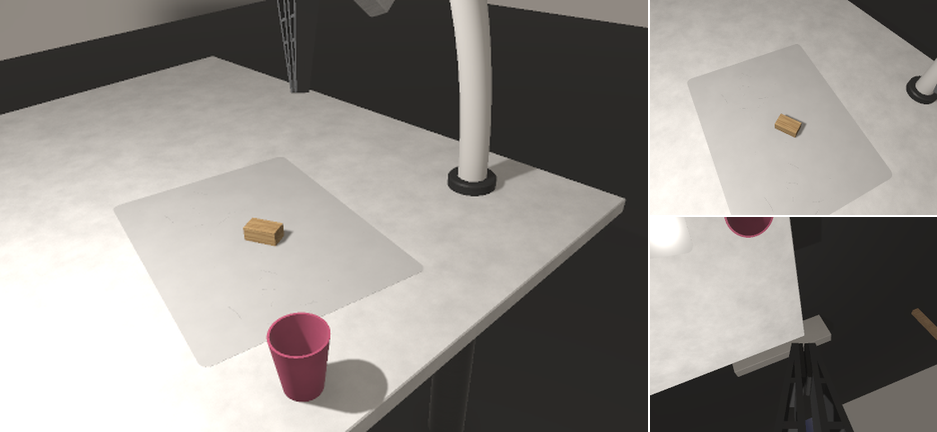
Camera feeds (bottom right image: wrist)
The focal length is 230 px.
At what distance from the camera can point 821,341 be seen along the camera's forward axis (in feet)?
6.039

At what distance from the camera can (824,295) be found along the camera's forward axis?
1.799m

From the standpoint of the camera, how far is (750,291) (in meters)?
0.537

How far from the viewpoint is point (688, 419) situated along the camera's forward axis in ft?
8.270

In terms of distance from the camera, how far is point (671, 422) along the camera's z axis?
2.411m

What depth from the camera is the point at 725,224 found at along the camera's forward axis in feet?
1.322

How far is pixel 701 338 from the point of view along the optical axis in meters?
0.593

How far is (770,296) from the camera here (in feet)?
1.891

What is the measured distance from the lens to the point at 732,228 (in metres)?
0.327
